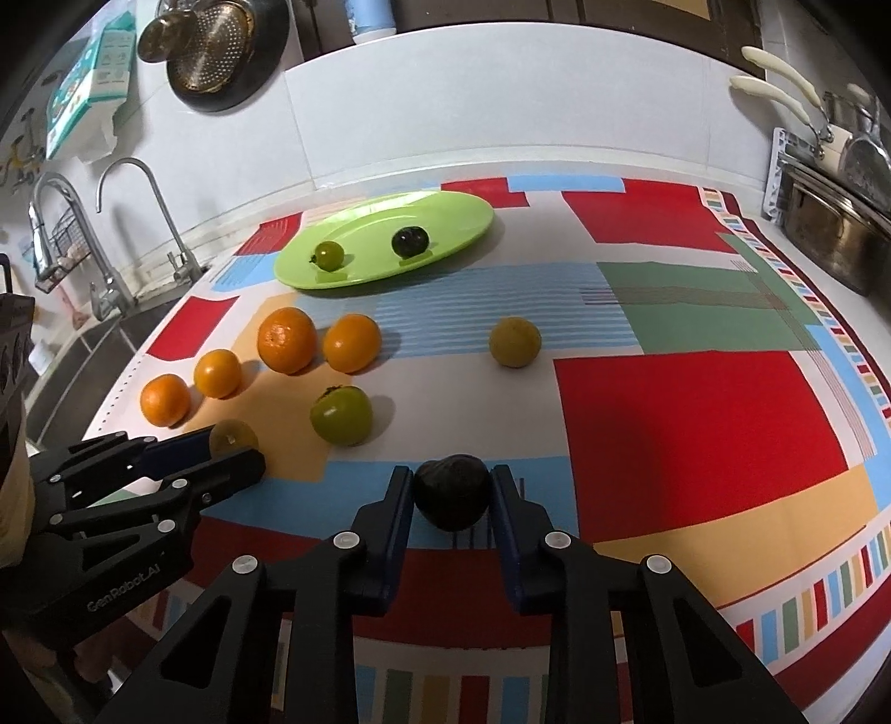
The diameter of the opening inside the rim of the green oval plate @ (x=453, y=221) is 20 cm.
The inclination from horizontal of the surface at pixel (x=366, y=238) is 2 deg.
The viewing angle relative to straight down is 47 deg.
